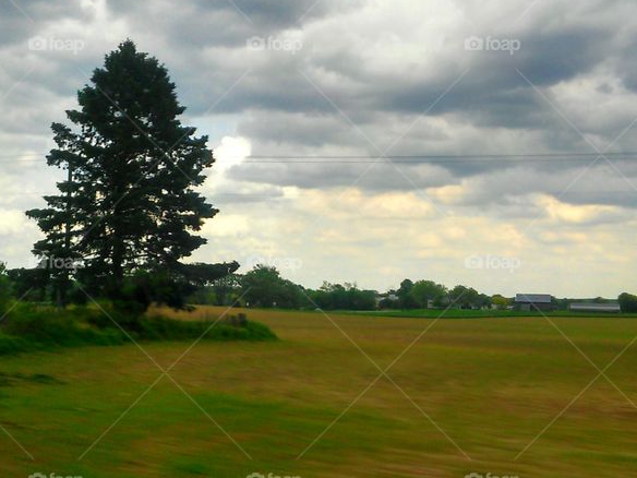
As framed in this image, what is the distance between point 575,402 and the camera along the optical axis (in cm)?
1637

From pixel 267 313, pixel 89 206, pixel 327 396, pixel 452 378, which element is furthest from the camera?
pixel 267 313

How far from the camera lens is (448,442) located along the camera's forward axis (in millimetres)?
11073

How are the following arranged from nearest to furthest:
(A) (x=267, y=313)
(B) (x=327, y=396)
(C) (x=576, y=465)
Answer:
1. (C) (x=576, y=465)
2. (B) (x=327, y=396)
3. (A) (x=267, y=313)

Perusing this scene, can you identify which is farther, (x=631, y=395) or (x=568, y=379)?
(x=568, y=379)

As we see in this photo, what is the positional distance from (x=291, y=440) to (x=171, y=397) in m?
4.05

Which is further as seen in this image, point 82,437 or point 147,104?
point 147,104

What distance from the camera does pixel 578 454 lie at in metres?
10.6

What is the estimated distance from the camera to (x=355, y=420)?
12559 millimetres

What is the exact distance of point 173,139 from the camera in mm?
34627

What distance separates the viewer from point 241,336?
1396 inches

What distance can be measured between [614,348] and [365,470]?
2830 cm

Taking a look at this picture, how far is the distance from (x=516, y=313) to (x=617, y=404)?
62.0 meters

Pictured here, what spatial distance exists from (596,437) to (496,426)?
4.57ft

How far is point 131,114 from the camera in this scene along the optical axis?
33.9 metres

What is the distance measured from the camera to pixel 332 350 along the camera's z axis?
2941 cm

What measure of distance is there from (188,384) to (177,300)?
18.0 m

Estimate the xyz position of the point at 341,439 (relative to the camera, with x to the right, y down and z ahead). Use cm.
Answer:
(30, 259, 1093)

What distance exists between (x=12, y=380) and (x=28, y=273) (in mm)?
17992

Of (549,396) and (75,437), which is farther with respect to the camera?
(549,396)

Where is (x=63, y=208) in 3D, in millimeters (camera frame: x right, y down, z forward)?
(-10059, -1184, 32427)

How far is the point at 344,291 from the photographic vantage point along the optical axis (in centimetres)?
5603

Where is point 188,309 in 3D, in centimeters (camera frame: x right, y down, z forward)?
(-549, 296, 3496)
